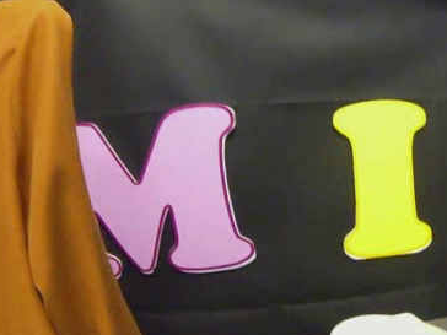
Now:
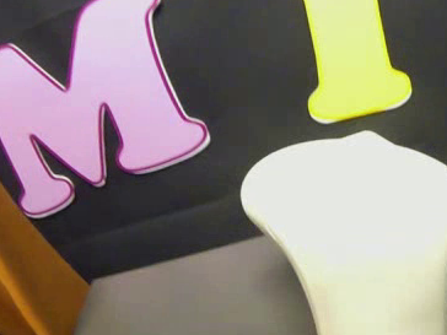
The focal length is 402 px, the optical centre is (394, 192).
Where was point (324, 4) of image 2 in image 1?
[368, 157]
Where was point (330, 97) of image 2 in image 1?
[363, 238]
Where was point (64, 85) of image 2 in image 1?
[136, 179]
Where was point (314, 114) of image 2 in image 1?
[348, 251]
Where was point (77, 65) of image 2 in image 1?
[152, 165]
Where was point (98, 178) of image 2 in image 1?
[148, 267]
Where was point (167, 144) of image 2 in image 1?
[217, 253]
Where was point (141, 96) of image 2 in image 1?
[203, 208]
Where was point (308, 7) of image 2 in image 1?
[355, 158]
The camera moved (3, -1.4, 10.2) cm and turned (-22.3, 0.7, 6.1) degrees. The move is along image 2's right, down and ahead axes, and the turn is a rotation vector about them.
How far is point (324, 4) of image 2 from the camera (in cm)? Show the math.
Match in image 1: (368, 157)
Lens distortion: too large to triangulate
Estimated depth ≈ 55.0 cm
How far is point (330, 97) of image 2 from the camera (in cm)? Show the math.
Match in image 1: (363, 238)
Lens distortion: too large to triangulate
Estimated depth ≈ 63.8 cm
